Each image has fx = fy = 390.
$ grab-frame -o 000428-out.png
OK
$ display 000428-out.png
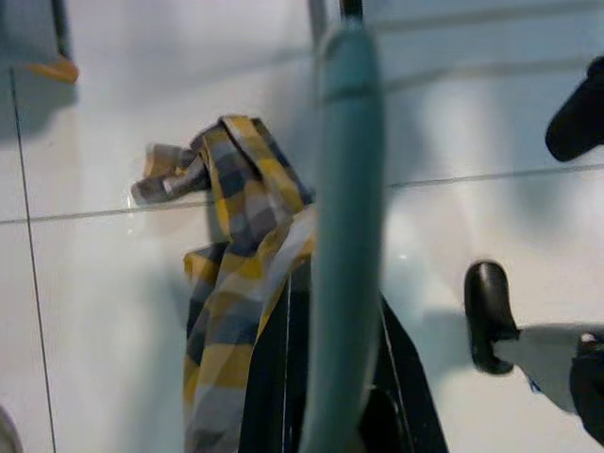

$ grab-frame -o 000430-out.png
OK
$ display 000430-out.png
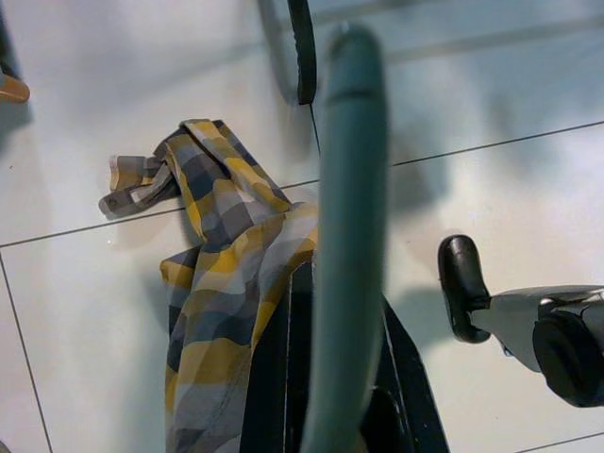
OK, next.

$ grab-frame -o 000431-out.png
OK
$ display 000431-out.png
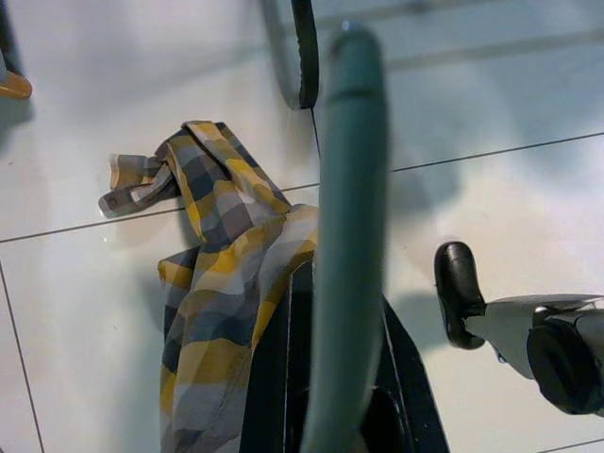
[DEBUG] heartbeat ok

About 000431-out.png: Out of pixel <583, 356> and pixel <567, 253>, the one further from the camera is pixel <567, 253>.
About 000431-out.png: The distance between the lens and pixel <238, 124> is 66.8 centimetres.
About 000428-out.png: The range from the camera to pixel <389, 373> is 7.3 centimetres.
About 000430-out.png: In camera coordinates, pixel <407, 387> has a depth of 6.8 centimetres.
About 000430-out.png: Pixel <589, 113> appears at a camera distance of 69.5 centimetres.
